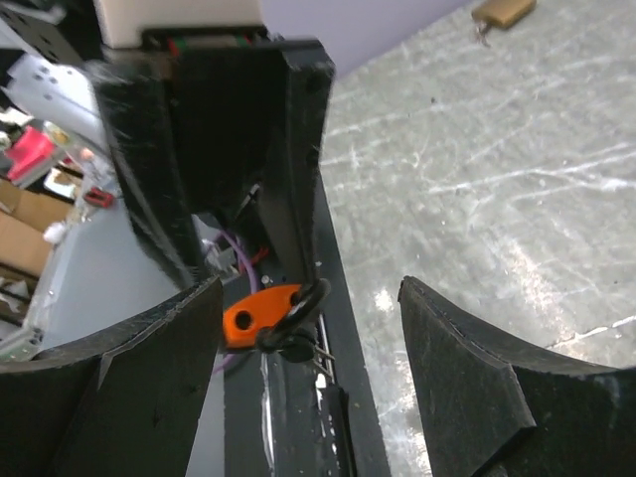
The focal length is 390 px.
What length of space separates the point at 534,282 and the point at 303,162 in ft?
0.82

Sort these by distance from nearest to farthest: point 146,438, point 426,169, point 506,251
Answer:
point 146,438
point 506,251
point 426,169

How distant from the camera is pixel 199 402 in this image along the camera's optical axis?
120mm

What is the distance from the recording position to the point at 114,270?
0.66m

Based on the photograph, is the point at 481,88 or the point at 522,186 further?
the point at 481,88

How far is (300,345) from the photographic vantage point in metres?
0.20

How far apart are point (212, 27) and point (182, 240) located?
83mm

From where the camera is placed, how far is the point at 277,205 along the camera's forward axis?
0.20 m

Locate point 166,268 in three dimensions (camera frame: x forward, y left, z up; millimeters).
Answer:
(192, 78, -16)

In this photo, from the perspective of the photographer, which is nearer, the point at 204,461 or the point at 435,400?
the point at 435,400

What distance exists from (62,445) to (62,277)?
2.676 ft

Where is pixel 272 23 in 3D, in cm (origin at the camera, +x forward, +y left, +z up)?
(59.7, 8.0, 32.8)

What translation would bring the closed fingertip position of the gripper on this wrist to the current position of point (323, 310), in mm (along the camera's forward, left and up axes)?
(269, -4, -61)

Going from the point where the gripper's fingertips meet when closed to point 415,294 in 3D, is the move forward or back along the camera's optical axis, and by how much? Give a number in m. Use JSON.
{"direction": "back", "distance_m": 0.025}

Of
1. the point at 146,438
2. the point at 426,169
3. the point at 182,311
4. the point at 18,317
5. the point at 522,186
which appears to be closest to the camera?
the point at 146,438

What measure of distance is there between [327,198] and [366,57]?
11.81 inches

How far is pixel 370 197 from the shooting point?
1.543 feet

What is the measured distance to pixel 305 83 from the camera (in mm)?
155

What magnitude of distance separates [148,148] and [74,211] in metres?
0.90

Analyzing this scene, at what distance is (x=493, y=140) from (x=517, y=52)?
145 millimetres

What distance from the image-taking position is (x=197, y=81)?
0.489 feet

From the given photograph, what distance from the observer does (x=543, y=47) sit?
464 mm

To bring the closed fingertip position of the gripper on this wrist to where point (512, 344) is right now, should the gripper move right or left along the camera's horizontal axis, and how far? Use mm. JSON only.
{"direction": "right", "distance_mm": 46}

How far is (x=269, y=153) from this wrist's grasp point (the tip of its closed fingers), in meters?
0.07

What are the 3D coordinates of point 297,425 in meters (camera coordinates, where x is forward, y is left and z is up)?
(0.358, 0.025, -0.175)

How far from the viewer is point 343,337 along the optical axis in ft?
1.28

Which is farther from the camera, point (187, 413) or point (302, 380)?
point (302, 380)
